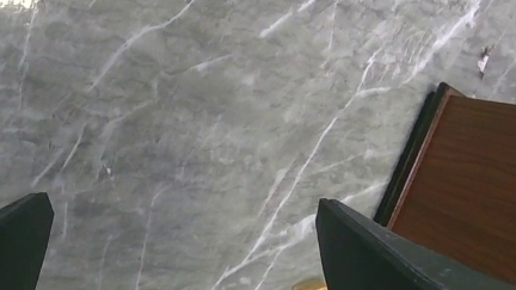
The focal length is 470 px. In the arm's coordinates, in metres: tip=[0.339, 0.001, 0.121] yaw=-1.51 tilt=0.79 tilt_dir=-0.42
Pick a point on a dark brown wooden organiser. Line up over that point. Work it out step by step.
Dark brown wooden organiser: at (485, 190)
Where the gripper would land: (102, 146)
Error right in the picture ≈ 0.212 m
Error up in the picture ≈ -0.029 m
Picture right, in the arm's axes = (cos(yaw), sin(yaw)) = (cos(-1.51), sin(-1.51)) = (0.061, -0.998)
Picture up, in the arm's axes = (-sin(yaw), cos(yaw)) = (0.998, 0.061)
Move = error right * picture right + error up * picture up = 0.212 * (0.061, -0.998) + (-0.029) * (0.998, 0.061) = (-0.016, -0.213) m
Goal = tip + move = (0.339, 0.001) + (-0.016, -0.213) = (0.323, -0.212) m
Distance to move = sqrt((-0.016)^2 + (-0.213)^2) = 0.214 m
Already lined up (within 0.02 m)? 0.214 >= 0.02, so no
